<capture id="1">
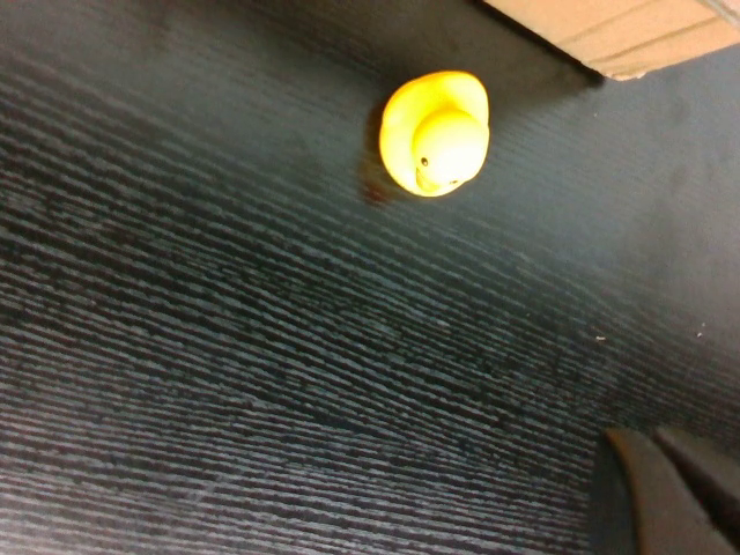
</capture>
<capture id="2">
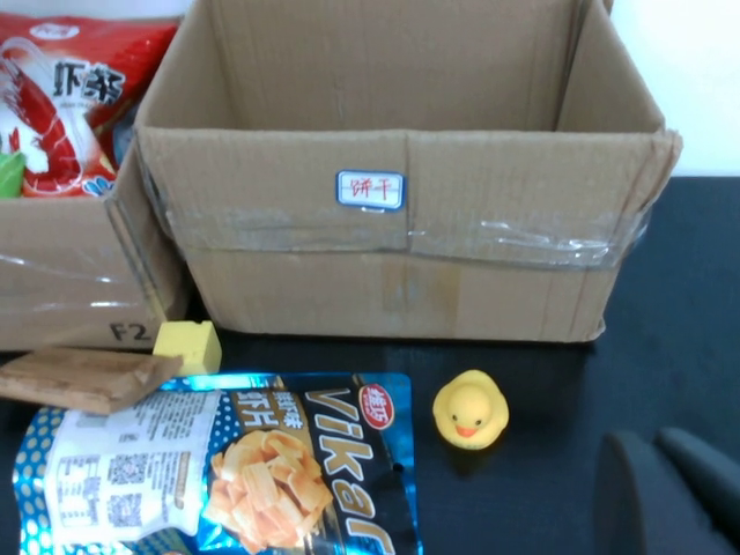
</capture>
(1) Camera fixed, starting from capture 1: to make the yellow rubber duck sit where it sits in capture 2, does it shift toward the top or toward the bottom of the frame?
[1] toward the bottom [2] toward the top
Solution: [1] toward the bottom
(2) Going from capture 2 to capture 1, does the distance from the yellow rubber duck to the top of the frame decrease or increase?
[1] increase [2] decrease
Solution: [2] decrease
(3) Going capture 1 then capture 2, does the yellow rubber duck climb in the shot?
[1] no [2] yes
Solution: [1] no
